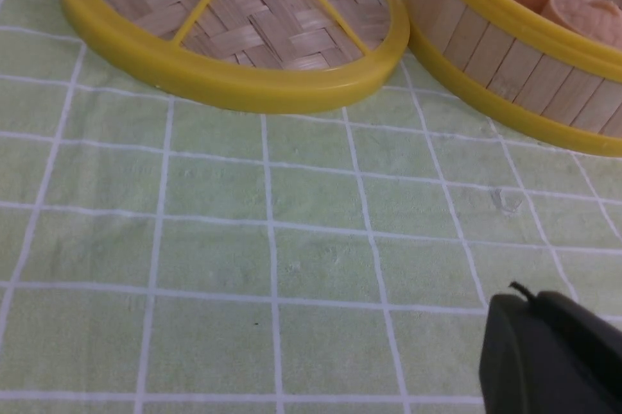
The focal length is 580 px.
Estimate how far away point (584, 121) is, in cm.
34.2
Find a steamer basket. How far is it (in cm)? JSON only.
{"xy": [255, 31], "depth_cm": 31.5}
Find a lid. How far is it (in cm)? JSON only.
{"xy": [293, 14], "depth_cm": 33.0}
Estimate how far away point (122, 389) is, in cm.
19.4
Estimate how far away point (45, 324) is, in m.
0.20
